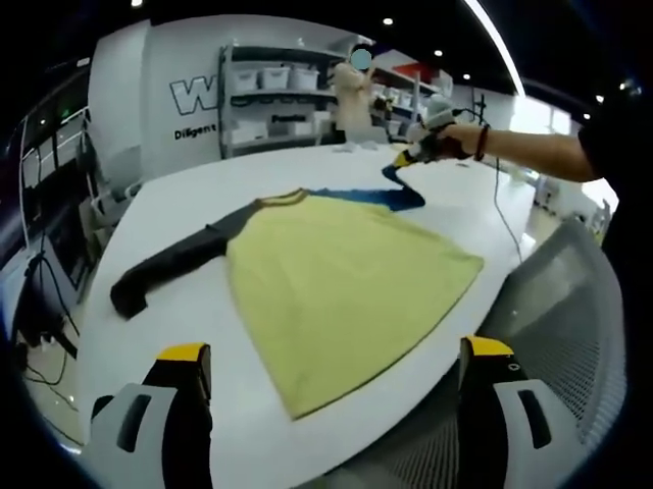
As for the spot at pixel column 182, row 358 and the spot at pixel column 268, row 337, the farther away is the spot at pixel column 268, row 337.
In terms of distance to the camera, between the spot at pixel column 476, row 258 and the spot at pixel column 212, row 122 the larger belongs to the spot at pixel column 212, row 122.
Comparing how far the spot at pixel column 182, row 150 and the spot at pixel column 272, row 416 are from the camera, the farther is the spot at pixel column 182, row 150.
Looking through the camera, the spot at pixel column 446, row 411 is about 5.2 in away.
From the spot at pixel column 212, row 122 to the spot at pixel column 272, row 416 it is 110.6 in.
